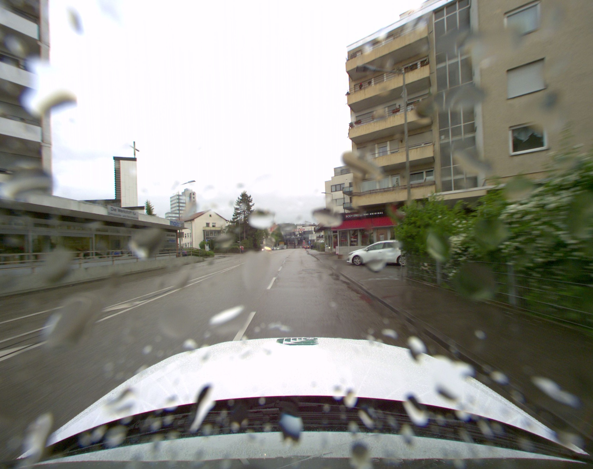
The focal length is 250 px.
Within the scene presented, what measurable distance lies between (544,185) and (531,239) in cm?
95

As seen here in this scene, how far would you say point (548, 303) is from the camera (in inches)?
168

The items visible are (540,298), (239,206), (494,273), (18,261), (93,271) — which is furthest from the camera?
(239,206)

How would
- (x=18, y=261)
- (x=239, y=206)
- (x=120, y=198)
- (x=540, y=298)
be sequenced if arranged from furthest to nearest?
(x=239, y=206) → (x=120, y=198) → (x=18, y=261) → (x=540, y=298)

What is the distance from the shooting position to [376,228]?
68.9ft

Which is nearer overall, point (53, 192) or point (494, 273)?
point (494, 273)

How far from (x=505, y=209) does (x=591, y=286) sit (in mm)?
1542

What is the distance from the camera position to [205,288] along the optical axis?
8.80 m

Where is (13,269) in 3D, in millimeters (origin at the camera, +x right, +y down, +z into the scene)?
(-11273, 1378, 9889)

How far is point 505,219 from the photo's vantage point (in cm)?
452

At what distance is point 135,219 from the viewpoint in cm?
1796

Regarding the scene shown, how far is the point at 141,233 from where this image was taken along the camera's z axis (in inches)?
910

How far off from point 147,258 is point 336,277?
59.9 ft

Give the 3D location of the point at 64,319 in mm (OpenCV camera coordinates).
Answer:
(-5065, 1829, 5397)

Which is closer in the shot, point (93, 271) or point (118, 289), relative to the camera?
point (118, 289)

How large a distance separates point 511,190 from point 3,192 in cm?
1698

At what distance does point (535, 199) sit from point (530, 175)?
10.6m

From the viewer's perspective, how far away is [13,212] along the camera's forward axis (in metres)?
11.5

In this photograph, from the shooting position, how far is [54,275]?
454 inches

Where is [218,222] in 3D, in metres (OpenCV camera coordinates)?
(-22.02, -3.36, 70.78)

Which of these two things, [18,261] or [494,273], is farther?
[18,261]

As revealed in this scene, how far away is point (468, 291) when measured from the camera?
6.52 m

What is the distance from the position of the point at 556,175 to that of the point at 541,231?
97 centimetres
